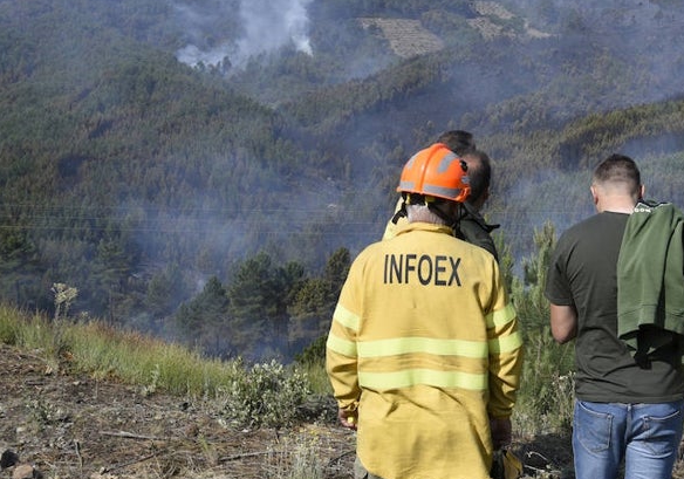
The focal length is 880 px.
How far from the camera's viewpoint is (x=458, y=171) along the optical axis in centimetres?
299

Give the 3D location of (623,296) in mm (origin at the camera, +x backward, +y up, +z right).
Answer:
(-2810, -191, 927)

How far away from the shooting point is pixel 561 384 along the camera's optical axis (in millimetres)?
5732

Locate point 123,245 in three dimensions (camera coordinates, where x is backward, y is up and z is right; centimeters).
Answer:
(-3008, -14, -708)

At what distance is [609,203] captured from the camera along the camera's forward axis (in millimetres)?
3015

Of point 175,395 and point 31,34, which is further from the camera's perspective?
point 31,34

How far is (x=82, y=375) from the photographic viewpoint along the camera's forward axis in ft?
23.2

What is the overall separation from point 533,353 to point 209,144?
37711mm

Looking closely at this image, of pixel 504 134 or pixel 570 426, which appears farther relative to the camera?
pixel 504 134

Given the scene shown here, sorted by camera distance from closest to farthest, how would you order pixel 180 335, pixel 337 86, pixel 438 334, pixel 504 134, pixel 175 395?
1. pixel 438 334
2. pixel 175 395
3. pixel 180 335
4. pixel 504 134
5. pixel 337 86

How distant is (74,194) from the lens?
3741 cm

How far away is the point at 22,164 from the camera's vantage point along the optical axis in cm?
3968

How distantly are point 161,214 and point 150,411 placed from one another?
29771 millimetres

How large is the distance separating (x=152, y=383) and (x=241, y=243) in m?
26.2

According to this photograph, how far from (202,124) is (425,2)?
28.2 meters

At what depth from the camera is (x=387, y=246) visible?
118 inches

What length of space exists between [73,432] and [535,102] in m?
42.8

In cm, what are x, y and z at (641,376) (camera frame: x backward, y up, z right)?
(-290, -47, 101)

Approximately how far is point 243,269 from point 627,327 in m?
19.7

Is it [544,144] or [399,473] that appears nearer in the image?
[399,473]

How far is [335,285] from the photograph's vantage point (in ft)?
74.7

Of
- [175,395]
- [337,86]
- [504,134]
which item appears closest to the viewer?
[175,395]

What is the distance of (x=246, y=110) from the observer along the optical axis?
47877mm
